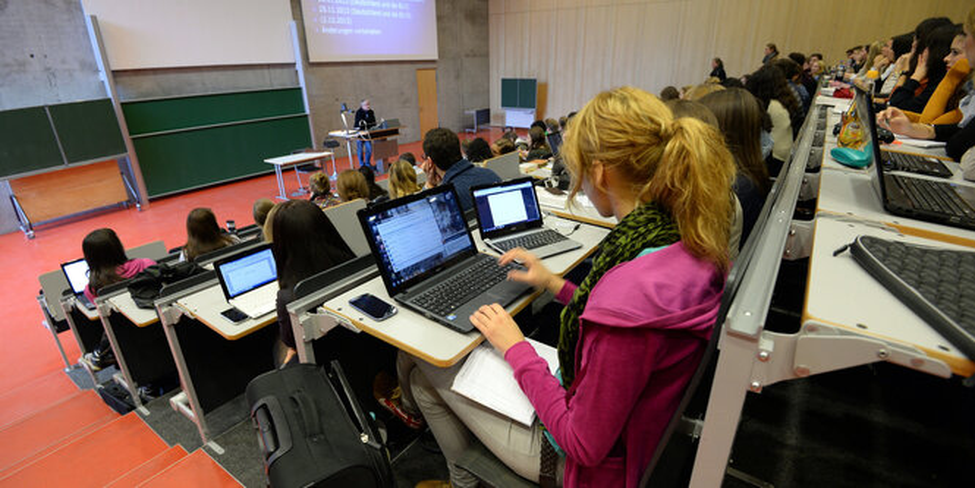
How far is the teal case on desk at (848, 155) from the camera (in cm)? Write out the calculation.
Edge pixels: (831, 157), (872, 155)
True size ≈ 15.0 cm
Apparent size = √((872 - 831)² + (157 - 155)²) = 41 px
Focal length ≈ 450 px
Distance = focal length · true size / apparent size = 450 · 15.0 / 41 = 164.6 cm
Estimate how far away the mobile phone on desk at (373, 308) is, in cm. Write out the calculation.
Edge pixels: (355, 297), (391, 316)
True size ≈ 13.0 cm
Apparent size = √((391 - 355)² + (316 - 297)²) = 41 px
Distance = focal length · true size / apparent size = 450 · 13.0 / 41 = 142.7 cm
